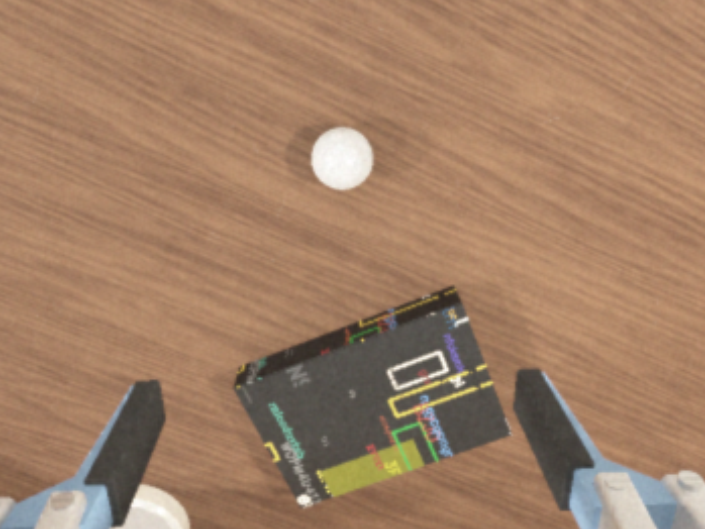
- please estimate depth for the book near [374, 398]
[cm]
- Roughly 46.1 cm.
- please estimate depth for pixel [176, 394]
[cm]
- Roughly 49.2 cm.
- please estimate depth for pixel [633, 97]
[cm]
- Roughly 41.8 cm.
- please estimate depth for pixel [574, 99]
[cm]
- Roughly 41.8 cm.
